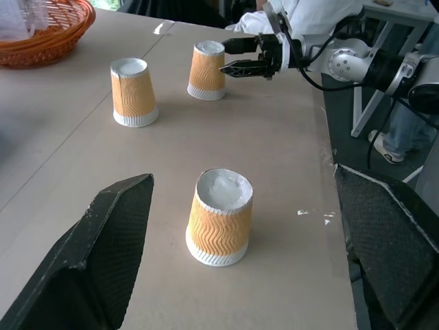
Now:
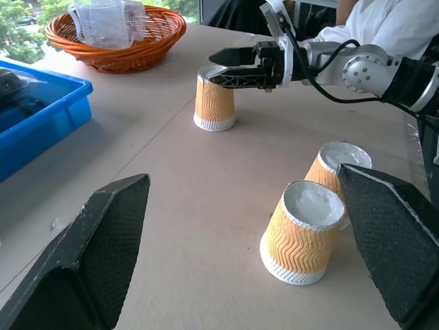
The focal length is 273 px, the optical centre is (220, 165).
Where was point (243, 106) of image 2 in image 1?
[163, 100]
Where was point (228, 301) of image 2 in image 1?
[156, 294]
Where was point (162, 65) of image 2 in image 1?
[71, 58]
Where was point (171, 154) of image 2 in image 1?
[88, 153]
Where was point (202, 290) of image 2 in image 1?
hidden
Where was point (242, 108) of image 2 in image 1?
[162, 101]
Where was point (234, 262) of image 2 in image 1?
[161, 255]
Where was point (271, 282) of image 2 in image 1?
[199, 268]
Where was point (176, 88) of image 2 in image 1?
[91, 82]
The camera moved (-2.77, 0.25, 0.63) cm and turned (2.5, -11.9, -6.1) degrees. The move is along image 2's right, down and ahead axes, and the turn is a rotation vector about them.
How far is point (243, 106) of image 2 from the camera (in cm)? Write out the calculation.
Same point in image 1: (163, 100)
Lens distortion: small
Without the rotation = (163, 100) rotated by (-2.5, 11.9, 6.1) degrees = (227, 111)
Parallax in x = 227 - 243 = -16 px
Pixels from centre = 227 - 220 = 7 px
Depth = (focal length * move right - pixels from centre * move ahead) / parallax = (273 * (-2.77) - 7 * 0.63) / (-16) = (-756.21 - 4.41) / (-16) = -760.62 / (-16) = 47.5 cm
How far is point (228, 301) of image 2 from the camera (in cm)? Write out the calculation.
Same point in image 1: (156, 294)
Lens distortion: small
Without the rotation = (156, 294) rotated by (-2.5, 11.9, 6.1) degrees = (199, 300)
Parallax in x = 199 - 228 = -29 px
Pixels from centre = 199 - 220 = -21 px
Depth = (focal length * move right - pixels from centre * move ahead) / parallax = (273 * (-2.77) - (-21) * 0.63) / (-29) = (-756.21 - (-13.23)) / (-29) = -742.98 / (-29) = 25.6 cm
